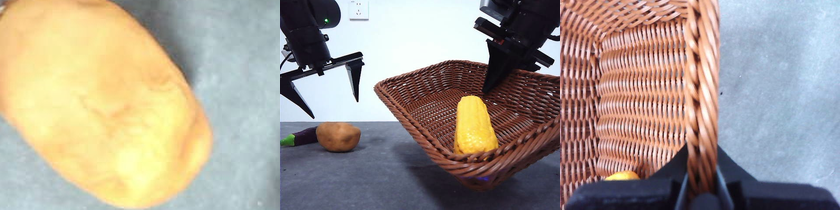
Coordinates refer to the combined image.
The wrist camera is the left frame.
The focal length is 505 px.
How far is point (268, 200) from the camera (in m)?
0.261
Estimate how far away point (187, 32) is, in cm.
23.2
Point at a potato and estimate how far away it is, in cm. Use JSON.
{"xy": [93, 96], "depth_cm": 15.8}
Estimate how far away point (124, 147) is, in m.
0.164
